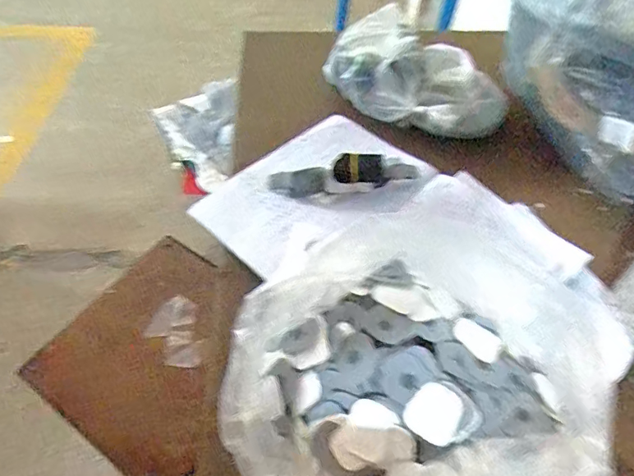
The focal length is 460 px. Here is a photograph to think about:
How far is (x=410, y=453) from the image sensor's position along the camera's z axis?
328 mm

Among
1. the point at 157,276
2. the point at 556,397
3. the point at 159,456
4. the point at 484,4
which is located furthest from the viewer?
the point at 484,4

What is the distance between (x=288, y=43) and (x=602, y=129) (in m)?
0.515

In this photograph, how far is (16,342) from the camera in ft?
3.690

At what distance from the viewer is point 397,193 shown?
1.709ft

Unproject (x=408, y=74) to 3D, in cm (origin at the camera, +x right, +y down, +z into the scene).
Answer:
(11.7, -20.9, 58.8)

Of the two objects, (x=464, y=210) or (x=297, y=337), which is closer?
(x=297, y=337)

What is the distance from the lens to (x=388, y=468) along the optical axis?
0.328 meters

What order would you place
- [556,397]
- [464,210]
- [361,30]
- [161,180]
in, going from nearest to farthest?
[556,397] → [464,210] → [361,30] → [161,180]

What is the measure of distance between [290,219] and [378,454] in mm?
262

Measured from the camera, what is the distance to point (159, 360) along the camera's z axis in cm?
64.9

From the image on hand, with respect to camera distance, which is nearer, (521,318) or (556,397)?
(556,397)

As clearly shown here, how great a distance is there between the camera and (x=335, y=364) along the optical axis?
36.8 cm

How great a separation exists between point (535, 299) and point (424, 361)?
16.4 cm

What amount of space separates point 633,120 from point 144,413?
67.8cm

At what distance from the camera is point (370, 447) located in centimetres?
33.5

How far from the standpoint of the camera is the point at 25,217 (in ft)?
4.504

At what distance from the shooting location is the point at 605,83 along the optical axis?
49.3 cm

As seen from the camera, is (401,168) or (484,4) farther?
(484,4)

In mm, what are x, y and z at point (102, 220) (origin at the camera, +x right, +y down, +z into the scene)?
(-652, -54, 1399)

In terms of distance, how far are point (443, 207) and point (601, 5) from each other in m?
0.256

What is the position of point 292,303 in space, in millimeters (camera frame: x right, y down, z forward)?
(-21, 56, 395)

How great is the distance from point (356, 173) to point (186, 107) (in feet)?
3.128
